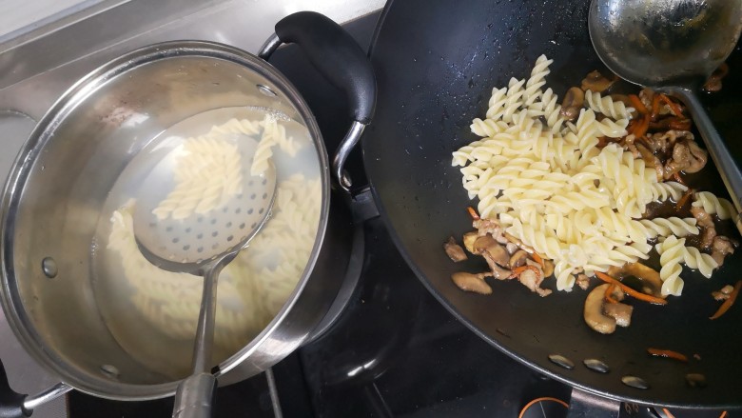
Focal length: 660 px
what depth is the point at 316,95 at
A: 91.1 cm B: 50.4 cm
B: 50.4 cm
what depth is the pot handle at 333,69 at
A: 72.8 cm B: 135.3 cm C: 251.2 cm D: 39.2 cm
D: 39.2 cm
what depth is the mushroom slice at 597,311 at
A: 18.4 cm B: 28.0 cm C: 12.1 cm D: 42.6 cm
D: 42.6 cm
